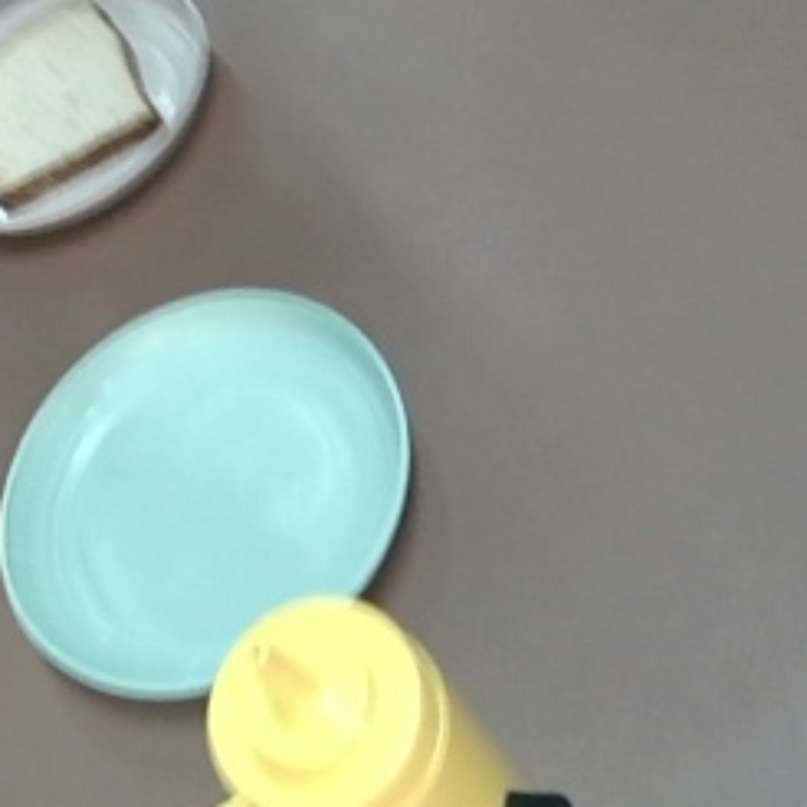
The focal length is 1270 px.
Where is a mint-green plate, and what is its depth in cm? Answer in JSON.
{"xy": [211, 470], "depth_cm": 58.7}
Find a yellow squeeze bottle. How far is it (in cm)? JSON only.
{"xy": [342, 739], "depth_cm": 32.4}
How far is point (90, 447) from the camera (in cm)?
62.1
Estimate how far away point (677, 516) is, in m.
0.497
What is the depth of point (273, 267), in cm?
65.0
